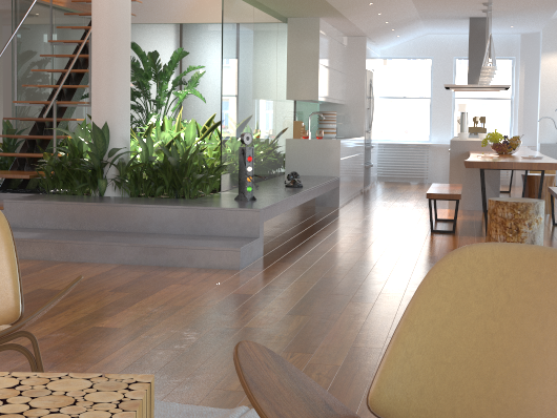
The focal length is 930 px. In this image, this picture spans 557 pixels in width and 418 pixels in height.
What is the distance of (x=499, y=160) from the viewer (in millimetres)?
8503

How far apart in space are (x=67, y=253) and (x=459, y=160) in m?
5.83

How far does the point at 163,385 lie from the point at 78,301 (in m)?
1.76

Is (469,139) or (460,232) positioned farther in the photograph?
(469,139)

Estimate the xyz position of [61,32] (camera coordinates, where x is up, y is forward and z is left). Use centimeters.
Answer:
(204, 1068, 250)

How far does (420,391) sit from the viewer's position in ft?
7.38

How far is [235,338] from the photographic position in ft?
14.5

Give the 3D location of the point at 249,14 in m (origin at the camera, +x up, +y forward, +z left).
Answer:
(1.96, 9.32, 0.29)

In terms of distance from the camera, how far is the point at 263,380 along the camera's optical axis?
2038 millimetres

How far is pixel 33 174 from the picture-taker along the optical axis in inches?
316

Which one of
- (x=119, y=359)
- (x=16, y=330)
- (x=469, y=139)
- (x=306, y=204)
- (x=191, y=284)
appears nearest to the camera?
(x=16, y=330)

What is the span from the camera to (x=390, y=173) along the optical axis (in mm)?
16061

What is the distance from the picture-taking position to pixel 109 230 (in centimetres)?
724

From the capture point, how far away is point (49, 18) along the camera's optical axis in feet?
34.0

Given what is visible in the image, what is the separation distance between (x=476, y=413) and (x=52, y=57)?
27.6ft

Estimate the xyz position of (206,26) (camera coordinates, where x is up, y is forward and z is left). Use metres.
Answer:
(2.37, 12.05, 0.94)

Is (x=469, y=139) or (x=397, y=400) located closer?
(x=397, y=400)

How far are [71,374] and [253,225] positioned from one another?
16.8ft

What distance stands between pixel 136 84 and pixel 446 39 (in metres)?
6.57

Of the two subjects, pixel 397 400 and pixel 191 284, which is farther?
pixel 191 284

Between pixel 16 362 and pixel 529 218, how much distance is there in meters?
4.90

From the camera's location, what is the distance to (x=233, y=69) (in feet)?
28.8

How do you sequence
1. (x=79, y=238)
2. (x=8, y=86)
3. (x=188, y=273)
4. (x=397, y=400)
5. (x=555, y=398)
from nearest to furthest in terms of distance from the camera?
(x=555, y=398) < (x=397, y=400) < (x=188, y=273) < (x=79, y=238) < (x=8, y=86)
